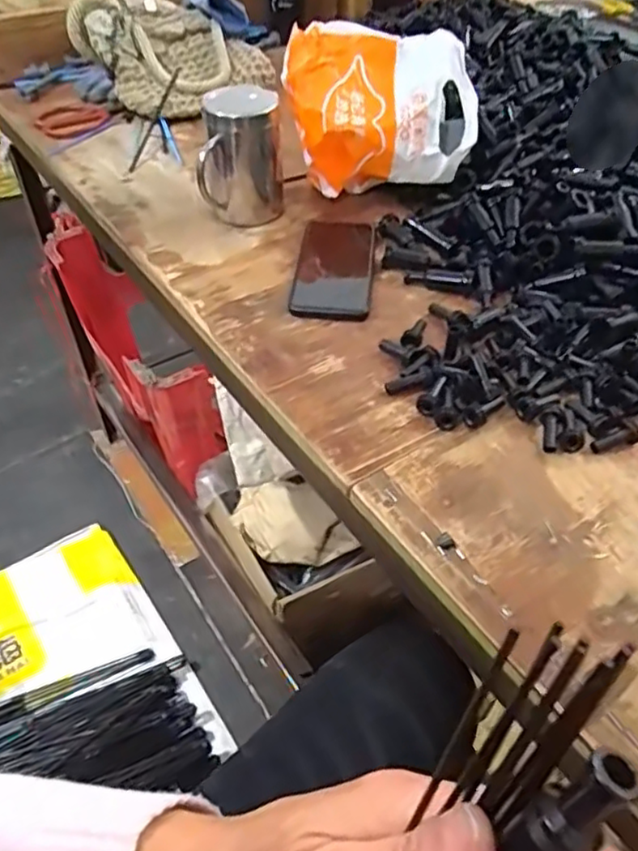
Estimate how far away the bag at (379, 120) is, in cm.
70.1
